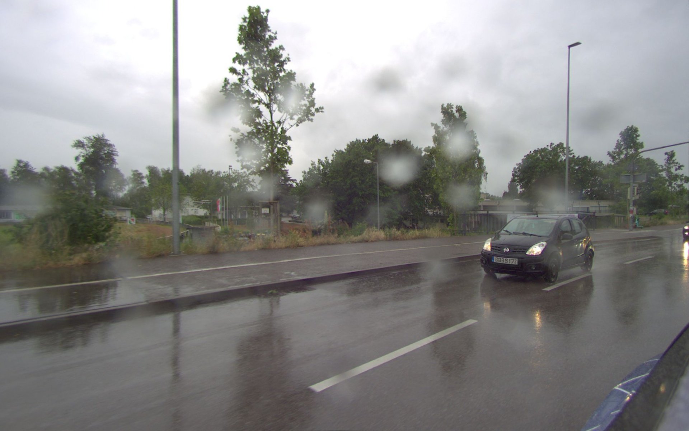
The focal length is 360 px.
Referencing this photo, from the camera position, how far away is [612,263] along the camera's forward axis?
10305 millimetres

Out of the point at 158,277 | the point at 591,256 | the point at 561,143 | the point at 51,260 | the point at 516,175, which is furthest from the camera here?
the point at 516,175

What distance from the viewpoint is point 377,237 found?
15.3m

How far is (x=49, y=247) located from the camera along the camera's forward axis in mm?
8601

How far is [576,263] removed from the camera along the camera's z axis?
8335 mm

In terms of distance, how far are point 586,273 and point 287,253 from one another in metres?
7.91

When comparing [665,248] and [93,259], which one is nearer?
[93,259]

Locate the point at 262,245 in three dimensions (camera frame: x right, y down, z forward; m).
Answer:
(-2.54, 1.08, 11.73)

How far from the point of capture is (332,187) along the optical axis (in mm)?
46988

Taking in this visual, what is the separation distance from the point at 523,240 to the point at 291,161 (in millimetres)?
8576

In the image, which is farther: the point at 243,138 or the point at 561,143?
the point at 561,143

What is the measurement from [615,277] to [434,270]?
4008mm

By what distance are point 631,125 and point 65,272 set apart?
1602 inches

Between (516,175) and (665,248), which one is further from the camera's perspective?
(516,175)

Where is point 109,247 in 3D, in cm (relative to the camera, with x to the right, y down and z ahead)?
(-579, 87, 895)

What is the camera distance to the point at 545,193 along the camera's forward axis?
67.3m

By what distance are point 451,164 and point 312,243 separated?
901 centimetres

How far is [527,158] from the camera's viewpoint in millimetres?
67519

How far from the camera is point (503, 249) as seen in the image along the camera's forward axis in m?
8.20

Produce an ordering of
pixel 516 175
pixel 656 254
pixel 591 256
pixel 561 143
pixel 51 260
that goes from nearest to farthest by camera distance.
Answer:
pixel 51 260, pixel 591 256, pixel 656 254, pixel 561 143, pixel 516 175

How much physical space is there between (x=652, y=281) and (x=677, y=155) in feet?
139

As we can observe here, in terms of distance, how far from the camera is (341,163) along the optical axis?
4764 centimetres

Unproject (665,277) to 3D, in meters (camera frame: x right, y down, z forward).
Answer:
(7.52, 1.46, 8.23)
